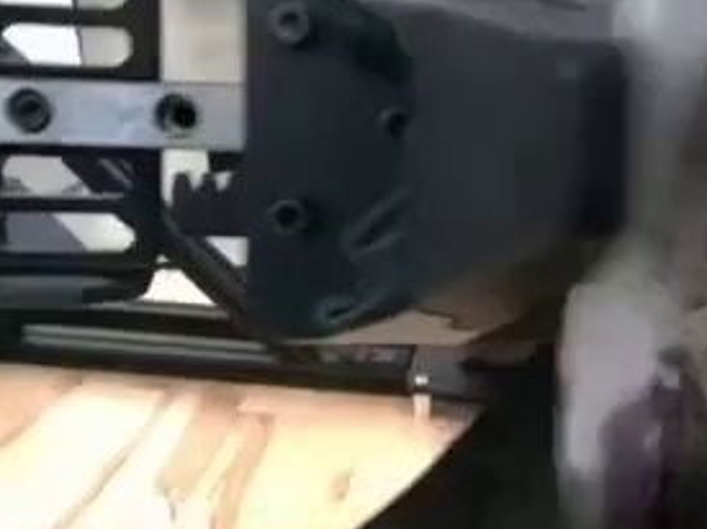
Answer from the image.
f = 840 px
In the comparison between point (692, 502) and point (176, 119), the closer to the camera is point (692, 502).
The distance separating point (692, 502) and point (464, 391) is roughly 47.3 centimetres.
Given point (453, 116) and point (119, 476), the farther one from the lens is point (119, 476).
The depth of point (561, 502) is 6.8 centimetres.
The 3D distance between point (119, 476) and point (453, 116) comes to 47.8 centimetres.
